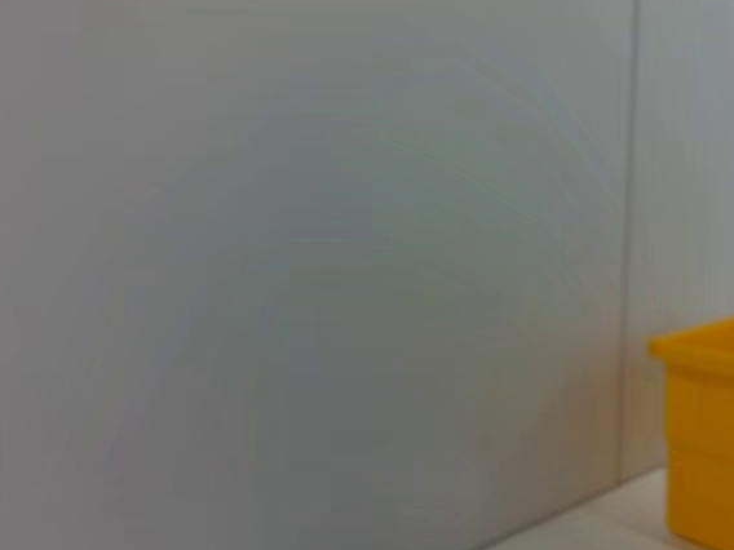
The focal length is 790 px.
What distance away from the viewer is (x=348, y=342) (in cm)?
38.3

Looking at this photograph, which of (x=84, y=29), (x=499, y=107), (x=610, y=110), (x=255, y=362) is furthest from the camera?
(x=610, y=110)

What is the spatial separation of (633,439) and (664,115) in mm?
215

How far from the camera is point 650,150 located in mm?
507

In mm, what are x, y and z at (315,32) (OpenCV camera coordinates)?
(-23, -108, 354)

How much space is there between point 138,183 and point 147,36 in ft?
0.188

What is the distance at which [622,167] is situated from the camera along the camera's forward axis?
0.492 m

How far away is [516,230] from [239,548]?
0.731ft

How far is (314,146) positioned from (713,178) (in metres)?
0.328

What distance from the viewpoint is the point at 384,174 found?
38.4 cm

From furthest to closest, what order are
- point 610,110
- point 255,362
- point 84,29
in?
point 610,110 > point 255,362 > point 84,29

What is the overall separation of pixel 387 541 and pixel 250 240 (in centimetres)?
18.2

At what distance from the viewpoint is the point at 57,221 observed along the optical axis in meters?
0.298

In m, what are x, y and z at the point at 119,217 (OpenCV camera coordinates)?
(-0.098, -0.023, 0.312)

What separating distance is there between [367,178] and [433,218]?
0.154ft

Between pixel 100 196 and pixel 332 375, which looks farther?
pixel 332 375

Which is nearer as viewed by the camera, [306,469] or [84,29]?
[84,29]

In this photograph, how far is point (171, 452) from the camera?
0.336 meters

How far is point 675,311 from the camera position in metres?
0.544

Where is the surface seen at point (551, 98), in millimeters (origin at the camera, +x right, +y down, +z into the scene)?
(104, -99, 448)

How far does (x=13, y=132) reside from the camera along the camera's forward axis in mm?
286

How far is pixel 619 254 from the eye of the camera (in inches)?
19.74

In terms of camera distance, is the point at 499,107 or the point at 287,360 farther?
the point at 499,107
